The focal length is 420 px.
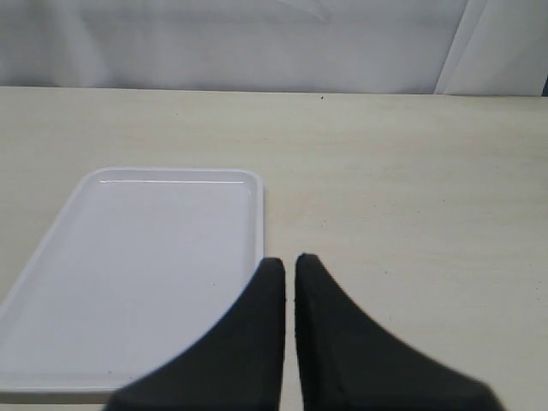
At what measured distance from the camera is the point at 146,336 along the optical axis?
26.2 centimetres

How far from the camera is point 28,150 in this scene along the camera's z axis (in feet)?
1.412

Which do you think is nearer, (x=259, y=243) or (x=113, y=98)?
(x=259, y=243)

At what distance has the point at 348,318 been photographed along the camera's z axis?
0.080 m

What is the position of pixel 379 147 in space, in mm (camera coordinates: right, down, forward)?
(119, -45, 470)

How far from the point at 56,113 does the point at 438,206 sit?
43.5cm

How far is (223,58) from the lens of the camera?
55.8 cm

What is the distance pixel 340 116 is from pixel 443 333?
0.320 m

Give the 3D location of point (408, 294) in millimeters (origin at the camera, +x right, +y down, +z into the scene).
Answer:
(95, 75, 298)

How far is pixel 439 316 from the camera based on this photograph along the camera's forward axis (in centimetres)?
28.5

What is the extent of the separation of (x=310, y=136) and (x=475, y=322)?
0.267m

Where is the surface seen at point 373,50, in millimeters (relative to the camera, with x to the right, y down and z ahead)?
(132, -180, 556)

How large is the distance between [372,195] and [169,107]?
28.4 centimetres

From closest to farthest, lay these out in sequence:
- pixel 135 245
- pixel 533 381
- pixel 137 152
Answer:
pixel 533 381 < pixel 135 245 < pixel 137 152

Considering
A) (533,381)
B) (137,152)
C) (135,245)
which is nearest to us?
(533,381)

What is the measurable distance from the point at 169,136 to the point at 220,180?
10.7 cm

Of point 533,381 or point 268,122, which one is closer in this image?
point 533,381

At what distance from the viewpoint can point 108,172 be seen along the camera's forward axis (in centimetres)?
39.5

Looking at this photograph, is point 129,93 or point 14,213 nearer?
point 14,213

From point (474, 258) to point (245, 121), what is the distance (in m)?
0.294

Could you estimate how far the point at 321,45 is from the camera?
21.66 inches

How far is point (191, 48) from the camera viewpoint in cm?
55.0

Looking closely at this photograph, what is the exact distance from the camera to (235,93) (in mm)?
577
